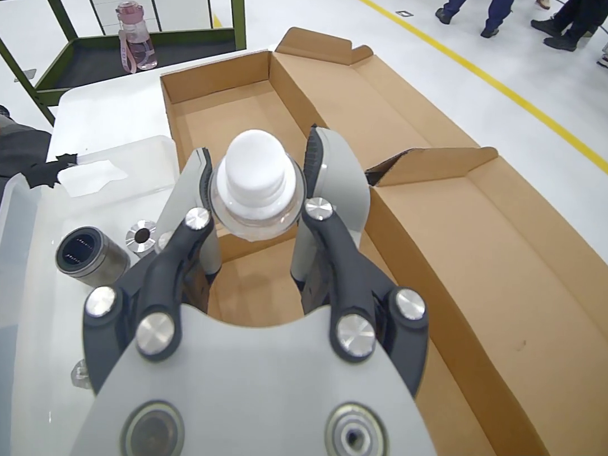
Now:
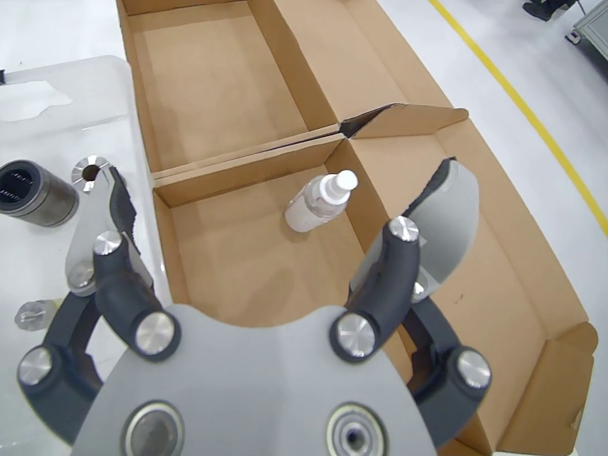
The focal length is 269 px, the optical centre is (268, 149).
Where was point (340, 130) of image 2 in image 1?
[367, 181]
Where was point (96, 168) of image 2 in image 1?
[147, 232]
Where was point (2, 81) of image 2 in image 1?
[75, 162]
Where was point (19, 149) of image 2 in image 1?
[82, 219]
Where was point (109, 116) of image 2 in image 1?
[157, 187]
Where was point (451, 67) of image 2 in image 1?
[482, 110]
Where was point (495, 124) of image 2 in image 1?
[544, 160]
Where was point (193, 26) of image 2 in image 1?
[225, 106]
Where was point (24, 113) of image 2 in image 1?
[89, 189]
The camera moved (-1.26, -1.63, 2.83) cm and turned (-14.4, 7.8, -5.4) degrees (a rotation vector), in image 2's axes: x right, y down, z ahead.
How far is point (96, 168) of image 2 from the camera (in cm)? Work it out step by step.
In image 1: (147, 232)
Lens distortion: small
Corrected for the turn = (147, 232) rotated by (14.4, -7.8, 5.4) degrees = (101, 152)
Shift in y = 152 - 168 = -16 px
Pixels from centre = 152 - 149 = 3 px
Depth = (focal length * move down - pixels from centre * move ahead) / shift = (269 * (-1.63) - 3 * 2.83) / (-16) = (-438.47 - 8.49) / (-16) = -446.96 / (-16) = 27.9 cm
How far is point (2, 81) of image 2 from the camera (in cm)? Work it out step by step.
In image 1: (75, 162)
Lens distortion: too large to triangulate
Depth ≈ 25.0 cm
